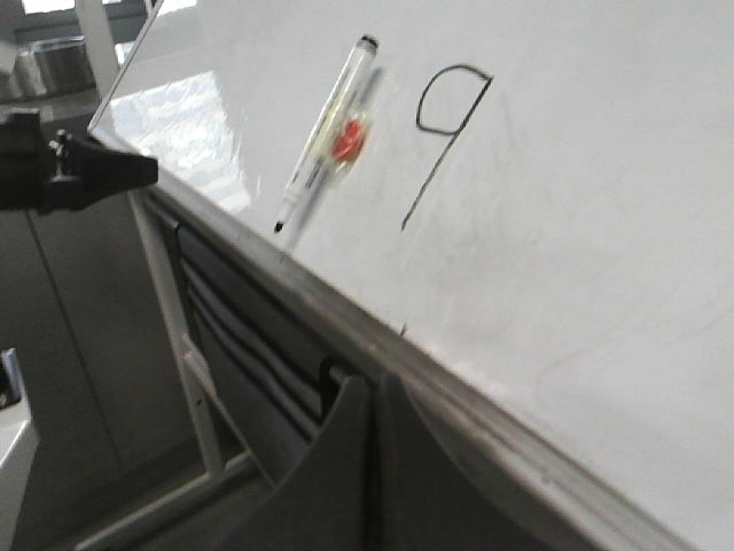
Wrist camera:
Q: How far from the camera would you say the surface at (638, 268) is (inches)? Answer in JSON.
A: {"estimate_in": 8.8}
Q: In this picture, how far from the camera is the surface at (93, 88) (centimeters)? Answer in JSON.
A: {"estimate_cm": 100.8}
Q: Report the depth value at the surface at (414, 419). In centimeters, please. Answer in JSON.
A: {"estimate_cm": 9.2}
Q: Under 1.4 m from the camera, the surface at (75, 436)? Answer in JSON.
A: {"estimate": true}
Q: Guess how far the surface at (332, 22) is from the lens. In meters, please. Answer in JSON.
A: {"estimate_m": 0.451}
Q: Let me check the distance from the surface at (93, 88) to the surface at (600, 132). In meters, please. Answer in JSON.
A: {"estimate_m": 0.994}
